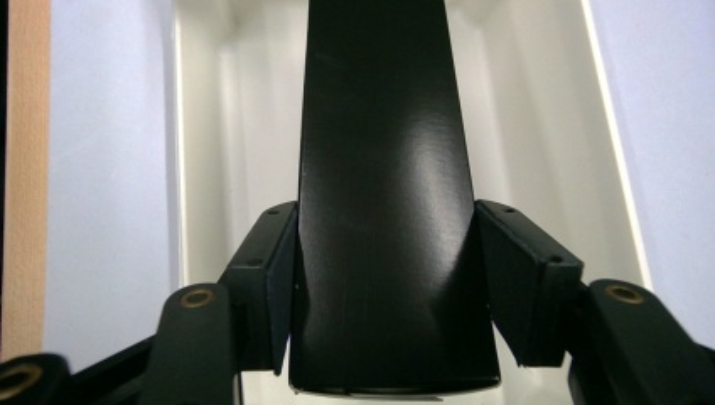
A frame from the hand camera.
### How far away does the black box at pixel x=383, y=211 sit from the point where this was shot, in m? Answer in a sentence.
The camera sees the black box at pixel x=383, y=211 at a depth of 0.095 metres.

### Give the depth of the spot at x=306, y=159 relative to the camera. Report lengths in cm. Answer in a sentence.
Looking through the camera, the spot at x=306, y=159 is about 10.0 centimetres away.

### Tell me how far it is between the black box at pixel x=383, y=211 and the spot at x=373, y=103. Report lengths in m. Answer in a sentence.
The estimated distance from the spot at x=373, y=103 to the black box at pixel x=383, y=211 is 0.036 metres.

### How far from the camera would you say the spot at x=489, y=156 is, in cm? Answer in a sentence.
The camera is separated from the spot at x=489, y=156 by 24.8 centimetres.

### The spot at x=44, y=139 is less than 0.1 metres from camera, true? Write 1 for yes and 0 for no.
0

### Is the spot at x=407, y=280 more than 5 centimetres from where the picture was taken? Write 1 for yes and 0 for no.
1

